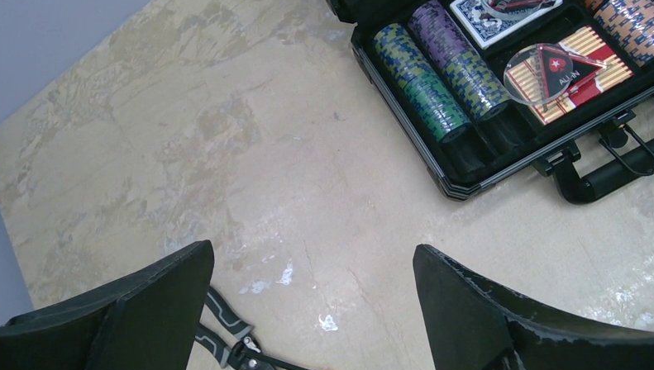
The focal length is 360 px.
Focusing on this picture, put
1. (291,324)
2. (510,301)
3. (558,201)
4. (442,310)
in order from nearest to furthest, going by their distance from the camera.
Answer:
(510,301) < (442,310) < (558,201) < (291,324)

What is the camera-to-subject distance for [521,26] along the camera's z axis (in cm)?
36.7

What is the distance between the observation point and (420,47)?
15.23 inches

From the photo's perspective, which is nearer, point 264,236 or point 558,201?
point 558,201

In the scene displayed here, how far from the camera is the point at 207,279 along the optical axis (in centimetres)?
14.0

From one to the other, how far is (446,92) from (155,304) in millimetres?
331

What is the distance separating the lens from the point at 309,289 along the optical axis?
0.393 m

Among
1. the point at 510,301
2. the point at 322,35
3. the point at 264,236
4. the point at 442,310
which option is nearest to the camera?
the point at 510,301

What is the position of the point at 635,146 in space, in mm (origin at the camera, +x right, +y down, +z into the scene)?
(295, -37, 336)

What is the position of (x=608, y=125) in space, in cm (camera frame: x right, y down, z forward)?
(25.4, -5.4, 31.7)

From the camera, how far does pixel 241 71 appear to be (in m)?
0.470

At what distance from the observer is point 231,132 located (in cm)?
45.5

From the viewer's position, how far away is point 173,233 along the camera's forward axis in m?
0.447

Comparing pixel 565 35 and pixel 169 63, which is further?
pixel 169 63

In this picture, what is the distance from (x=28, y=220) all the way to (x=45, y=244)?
1.94 inches

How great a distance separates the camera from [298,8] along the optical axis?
46.7 centimetres

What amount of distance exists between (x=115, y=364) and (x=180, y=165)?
415 millimetres

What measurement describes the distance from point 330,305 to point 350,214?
0.332 ft

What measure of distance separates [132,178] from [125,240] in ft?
0.271

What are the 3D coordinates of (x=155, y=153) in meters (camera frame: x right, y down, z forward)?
(-0.229, -0.042, 0.477)

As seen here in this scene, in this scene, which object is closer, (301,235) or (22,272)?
(301,235)

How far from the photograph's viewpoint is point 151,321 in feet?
0.315
